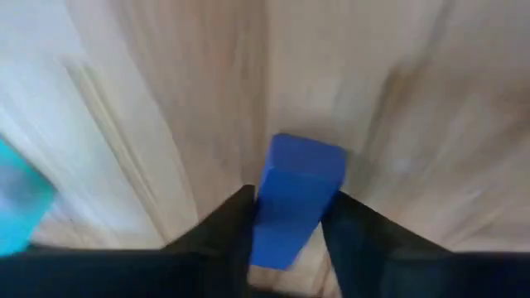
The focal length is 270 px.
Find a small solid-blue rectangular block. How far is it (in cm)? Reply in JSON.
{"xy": [302, 175], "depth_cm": 8.3}
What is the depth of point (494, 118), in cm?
7.6
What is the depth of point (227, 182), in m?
0.119
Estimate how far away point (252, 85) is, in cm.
8.2
